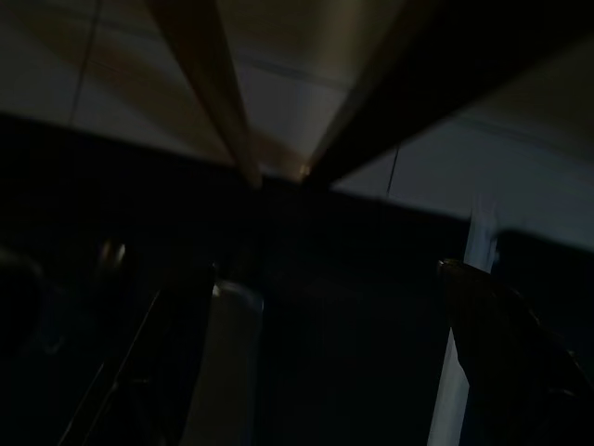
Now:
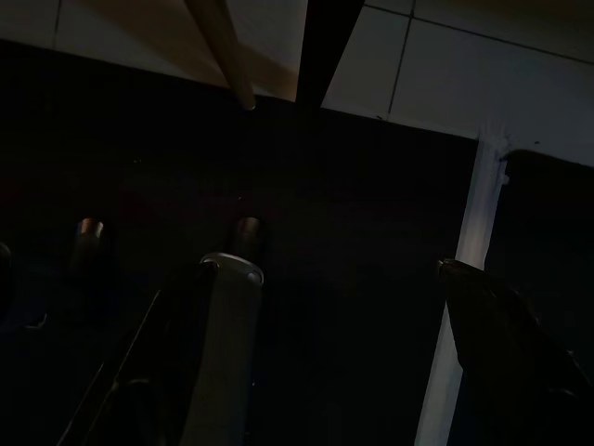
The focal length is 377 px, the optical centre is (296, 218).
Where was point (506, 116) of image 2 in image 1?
[495, 198]
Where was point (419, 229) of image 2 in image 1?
[416, 304]
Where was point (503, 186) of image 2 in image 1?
[494, 262]
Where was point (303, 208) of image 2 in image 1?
[306, 284]
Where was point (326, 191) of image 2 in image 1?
[328, 268]
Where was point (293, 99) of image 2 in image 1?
[300, 181]
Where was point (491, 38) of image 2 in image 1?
[480, 127]
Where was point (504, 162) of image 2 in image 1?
[494, 240]
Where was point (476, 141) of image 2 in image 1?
[468, 222]
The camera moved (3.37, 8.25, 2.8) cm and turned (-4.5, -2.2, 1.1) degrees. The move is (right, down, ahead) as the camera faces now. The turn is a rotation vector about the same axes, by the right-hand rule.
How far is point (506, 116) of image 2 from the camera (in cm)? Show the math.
Same point in image 1: (495, 198)
Lens distortion: small
With the camera's turn undone = (495, 198) rotated by (4.5, 2.2, -1.1) degrees = (515, 163)
Disparity in y = 163 - 116 = 47 px
Pixels from centre = 163 - 218 = -55 px
Depth = (focal length × move down - pixels from centre × move ahead) / disparity = (377 × 8.25 - (-55) × 2.8) / 47 = (3110.25 - (-154)) / 47 = 3264.25 / 47 = 69.5 cm
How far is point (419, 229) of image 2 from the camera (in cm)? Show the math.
Same point in image 1: (416, 304)
Lens distortion: small
With the camera's turn undone = (416, 304) rotated by (4.5, 2.2, -1.1) degrees = (432, 272)
Disparity in y = 272 - 229 = 43 px
Pixels from centre = 272 - 218 = 54 px
Depth = (focal length × move down - pixels from centre × move ahead) / disparity = (377 × 8.25 - 54 × 2.8) / 43 = (3110.25 - 151.2) / 43 = 2959.05 / 43 = 68.8 cm
